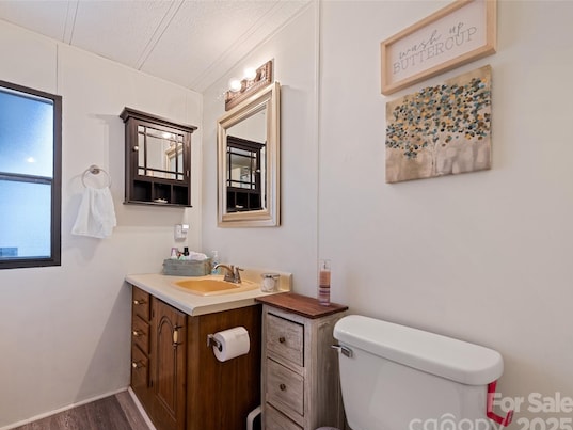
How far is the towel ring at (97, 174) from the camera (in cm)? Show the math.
Edges: (80, 178), (110, 178)
True span ≈ 21.3 cm
Span in the image = 110 − 80 = 30 px
Focal length ≈ 280 px
Distance = focal length × true span ÷ span in the image = 280 × 21.3 ÷ 30 = 198.8 cm
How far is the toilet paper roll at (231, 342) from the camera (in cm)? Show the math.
Edges: (213, 349), (249, 338)
True span ≈ 17.7 cm
Span in the image = √((249 − 213)² + (349 − 338)²) = 38 px
Distance = focal length × true span ÷ span in the image = 280 × 17.7 ÷ 38 = 130.4 cm
